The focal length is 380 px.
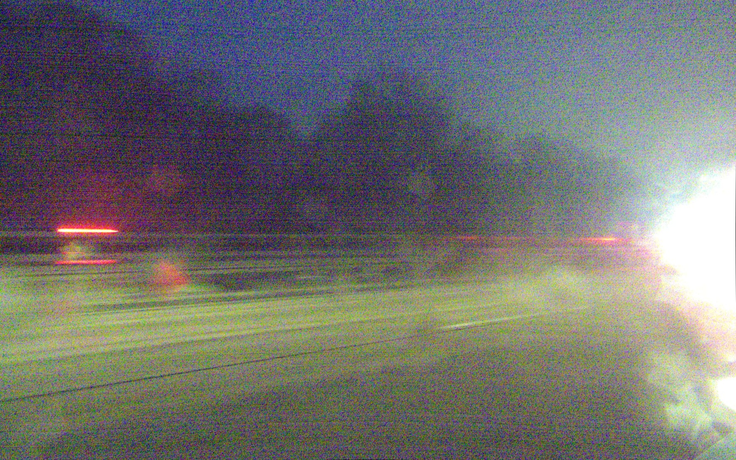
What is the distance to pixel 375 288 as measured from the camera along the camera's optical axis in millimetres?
9429

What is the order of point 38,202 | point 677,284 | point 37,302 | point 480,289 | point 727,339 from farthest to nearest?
point 38,202
point 677,284
point 480,289
point 37,302
point 727,339

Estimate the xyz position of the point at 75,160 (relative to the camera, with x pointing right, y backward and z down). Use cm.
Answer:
(-2825, -3611, -668)

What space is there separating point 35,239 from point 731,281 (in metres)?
18.9

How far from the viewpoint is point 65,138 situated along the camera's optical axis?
35358 mm

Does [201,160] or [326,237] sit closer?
[326,237]

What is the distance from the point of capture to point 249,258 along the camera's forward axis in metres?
9.51

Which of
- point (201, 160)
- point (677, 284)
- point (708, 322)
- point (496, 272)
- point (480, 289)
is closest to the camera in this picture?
point (708, 322)

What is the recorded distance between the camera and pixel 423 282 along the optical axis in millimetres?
10282

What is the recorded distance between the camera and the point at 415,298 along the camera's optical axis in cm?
792

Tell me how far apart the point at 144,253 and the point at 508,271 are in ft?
36.8

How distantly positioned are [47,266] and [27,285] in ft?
1.66

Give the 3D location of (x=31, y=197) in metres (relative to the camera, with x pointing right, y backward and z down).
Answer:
(-30.78, -34.19, -3.11)

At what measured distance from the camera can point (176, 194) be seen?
49234mm

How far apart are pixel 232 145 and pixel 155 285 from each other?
6090 centimetres

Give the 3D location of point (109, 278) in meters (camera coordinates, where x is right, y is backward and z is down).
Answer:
(-5.71, -8.25, 0.95)

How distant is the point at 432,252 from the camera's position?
41.1 feet

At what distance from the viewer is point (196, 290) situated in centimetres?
832

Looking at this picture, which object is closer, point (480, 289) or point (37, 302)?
point (37, 302)

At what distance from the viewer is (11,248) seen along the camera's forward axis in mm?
7431

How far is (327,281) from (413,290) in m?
2.34

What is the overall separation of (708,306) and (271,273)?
975cm

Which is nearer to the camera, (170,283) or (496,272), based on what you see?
(170,283)
